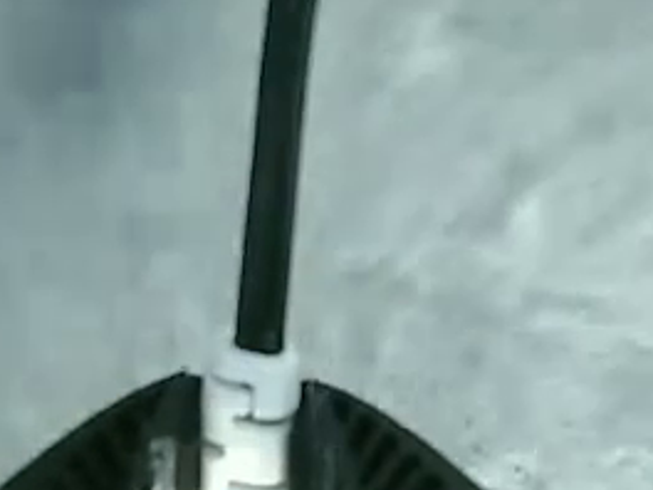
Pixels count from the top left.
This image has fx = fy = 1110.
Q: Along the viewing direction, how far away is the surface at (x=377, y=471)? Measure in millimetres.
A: Looks like 115 millimetres.
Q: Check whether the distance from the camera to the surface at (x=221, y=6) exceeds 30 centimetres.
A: nope
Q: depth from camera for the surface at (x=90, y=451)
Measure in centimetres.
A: Estimated at 11 centimetres.
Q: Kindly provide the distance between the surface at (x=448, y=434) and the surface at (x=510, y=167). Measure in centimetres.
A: It comes to 5 centimetres.
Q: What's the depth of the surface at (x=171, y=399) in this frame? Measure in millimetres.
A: It's 126 millimetres away.
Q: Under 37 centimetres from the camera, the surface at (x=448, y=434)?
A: yep
